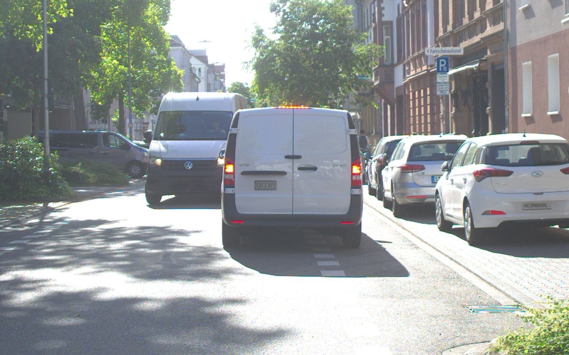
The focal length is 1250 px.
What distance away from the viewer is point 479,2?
4237 cm

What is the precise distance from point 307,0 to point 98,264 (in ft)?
129

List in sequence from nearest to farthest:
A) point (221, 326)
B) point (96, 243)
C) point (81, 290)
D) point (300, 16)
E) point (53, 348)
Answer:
point (53, 348)
point (221, 326)
point (81, 290)
point (96, 243)
point (300, 16)

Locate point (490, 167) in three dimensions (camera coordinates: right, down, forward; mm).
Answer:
(2743, -128, 16743)

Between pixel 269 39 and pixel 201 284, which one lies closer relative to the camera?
pixel 201 284

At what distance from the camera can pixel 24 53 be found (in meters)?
41.3

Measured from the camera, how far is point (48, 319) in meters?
10.7

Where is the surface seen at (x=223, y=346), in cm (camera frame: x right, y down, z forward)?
(-46, 125, 937)

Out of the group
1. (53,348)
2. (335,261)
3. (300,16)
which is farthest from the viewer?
(300,16)

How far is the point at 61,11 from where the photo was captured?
1379 inches

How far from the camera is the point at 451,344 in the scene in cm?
952

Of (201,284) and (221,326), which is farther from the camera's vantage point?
(201,284)

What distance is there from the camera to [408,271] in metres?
14.4

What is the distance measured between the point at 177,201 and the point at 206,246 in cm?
1188

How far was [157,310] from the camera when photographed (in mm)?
11203

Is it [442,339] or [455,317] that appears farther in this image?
[455,317]

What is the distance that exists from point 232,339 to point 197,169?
18.0m

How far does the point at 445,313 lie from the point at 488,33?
1210 inches

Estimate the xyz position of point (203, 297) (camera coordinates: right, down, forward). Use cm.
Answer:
(-77, 113, 1191)

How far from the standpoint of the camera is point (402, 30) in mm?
65824

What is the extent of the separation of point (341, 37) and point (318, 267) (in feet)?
131

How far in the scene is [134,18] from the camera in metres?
55.5

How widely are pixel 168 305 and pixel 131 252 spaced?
509 centimetres
